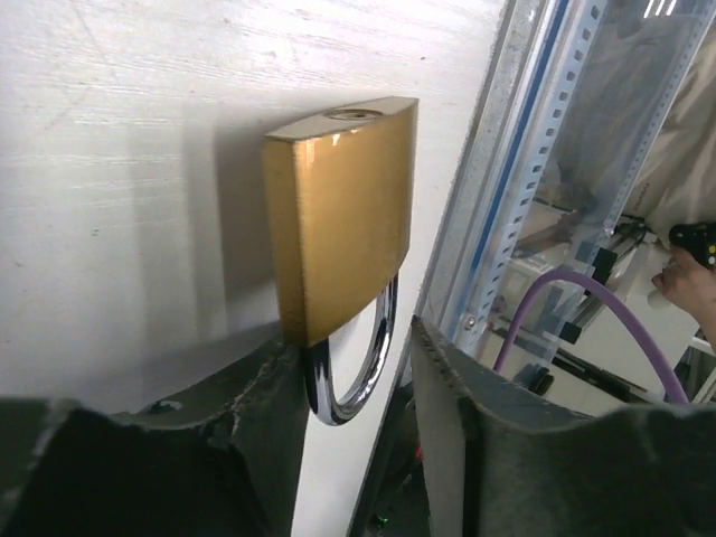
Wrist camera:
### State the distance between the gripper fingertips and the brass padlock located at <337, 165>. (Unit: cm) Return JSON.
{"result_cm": 6.9}

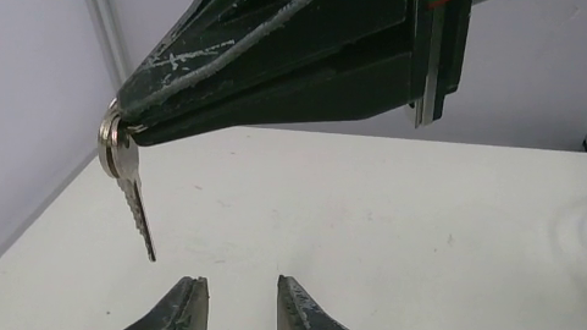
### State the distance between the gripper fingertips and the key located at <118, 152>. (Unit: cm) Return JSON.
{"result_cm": 5.6}

